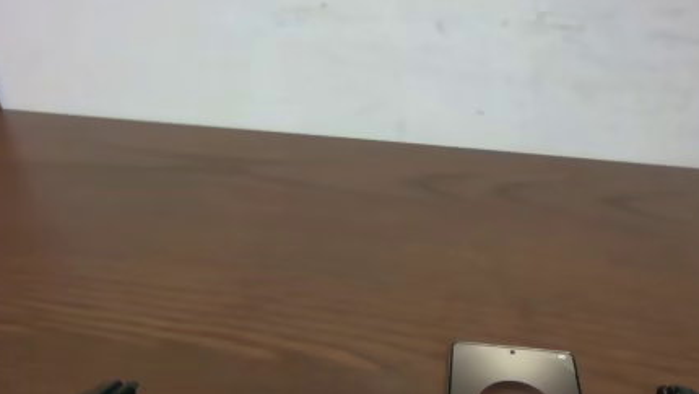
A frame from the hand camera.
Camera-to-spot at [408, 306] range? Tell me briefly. Around 368 mm.
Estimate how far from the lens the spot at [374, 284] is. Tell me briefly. I'd say 391 mm.
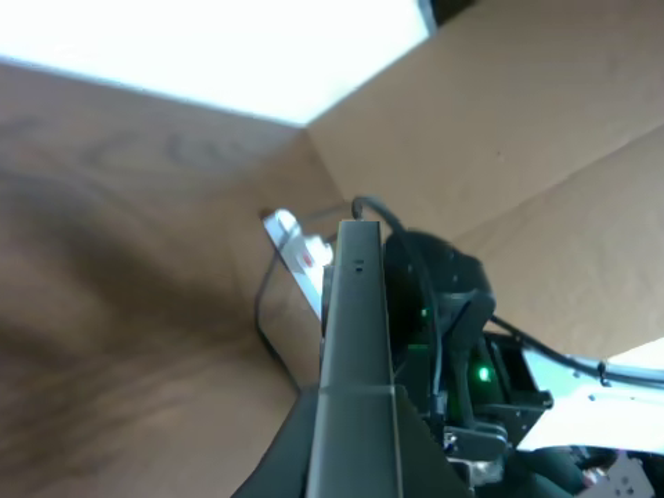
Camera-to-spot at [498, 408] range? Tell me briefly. Around 265 mm.
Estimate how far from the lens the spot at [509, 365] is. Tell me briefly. I'd say 303 mm.
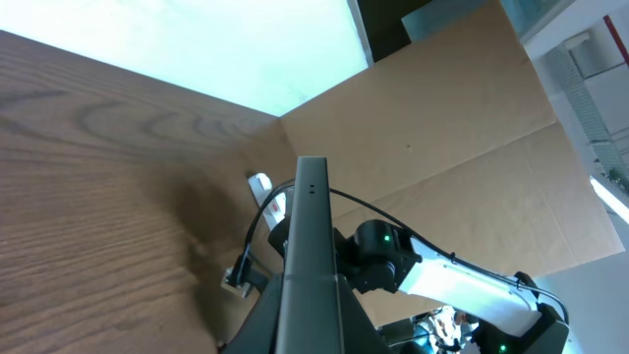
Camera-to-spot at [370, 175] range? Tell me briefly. Around 1089 mm.
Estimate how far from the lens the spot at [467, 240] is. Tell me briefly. I'd say 1007 mm.
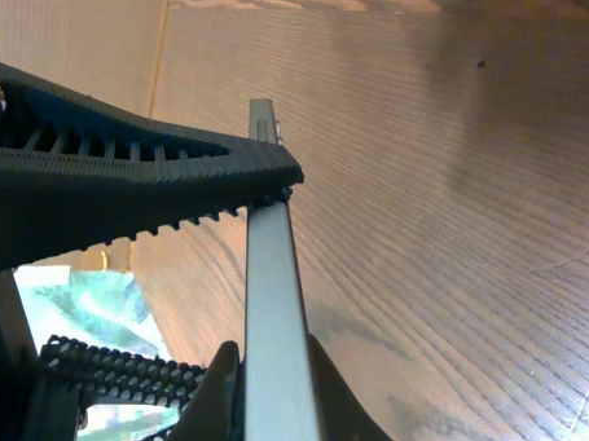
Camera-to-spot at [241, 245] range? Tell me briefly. Around 408 mm.
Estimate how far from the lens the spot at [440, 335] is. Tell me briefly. I'd say 228 mm.
